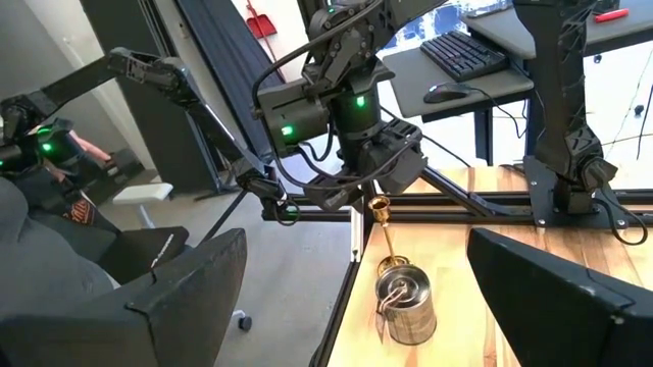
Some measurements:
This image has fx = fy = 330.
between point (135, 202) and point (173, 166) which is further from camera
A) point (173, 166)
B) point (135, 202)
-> A) point (173, 166)
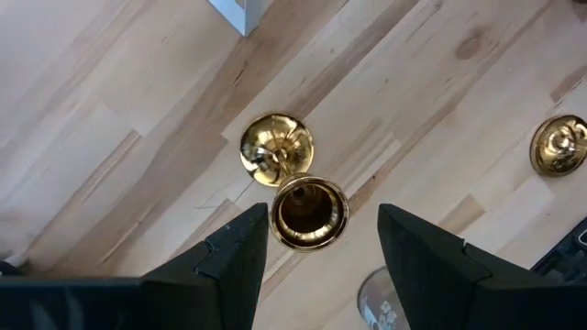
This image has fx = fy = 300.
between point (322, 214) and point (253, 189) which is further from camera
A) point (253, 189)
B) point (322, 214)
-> A) point (253, 189)
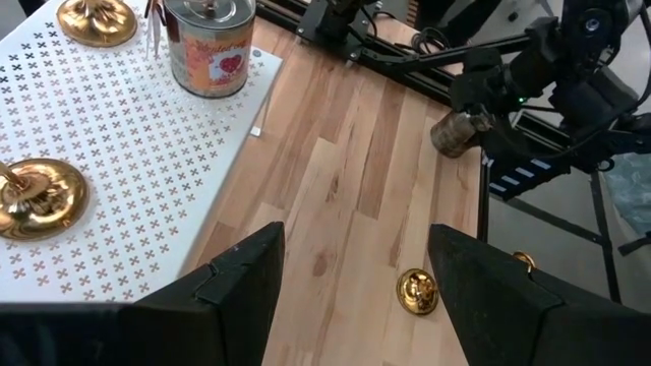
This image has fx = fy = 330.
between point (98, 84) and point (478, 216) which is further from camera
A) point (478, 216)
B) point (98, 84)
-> A) point (478, 216)
